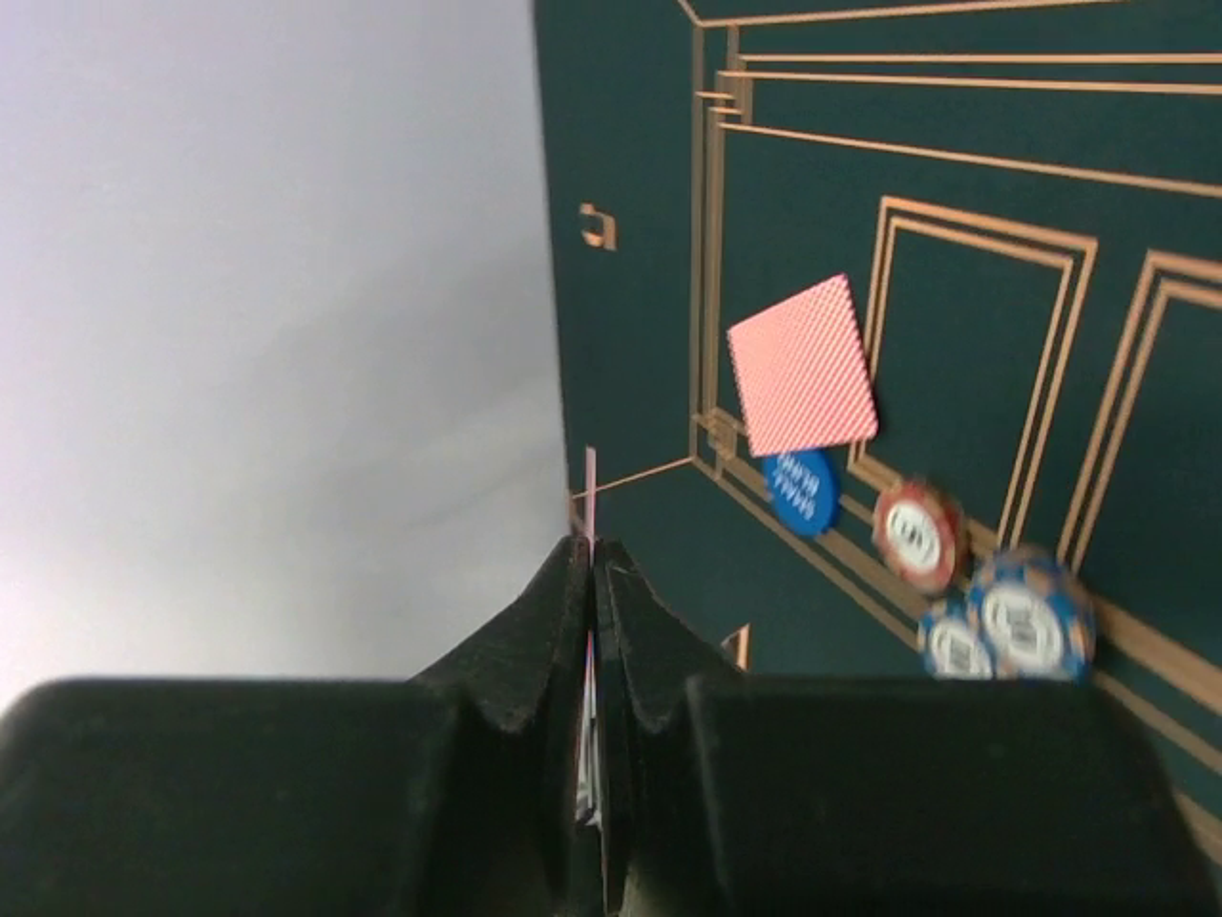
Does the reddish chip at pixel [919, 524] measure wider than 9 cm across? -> No
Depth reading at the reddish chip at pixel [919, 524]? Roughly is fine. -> Roughly 27 cm
